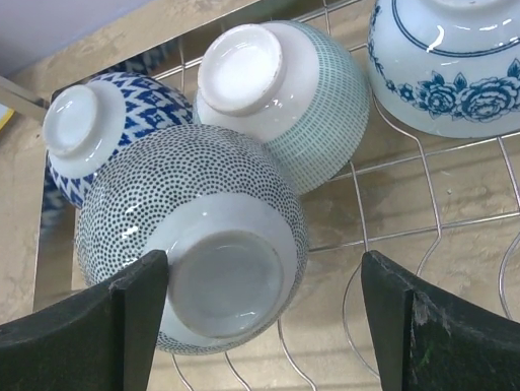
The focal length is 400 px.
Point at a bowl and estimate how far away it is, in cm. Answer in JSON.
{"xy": [198, 192], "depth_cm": 15.8}
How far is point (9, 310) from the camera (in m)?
0.393
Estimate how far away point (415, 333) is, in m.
0.096
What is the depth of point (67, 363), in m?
0.074
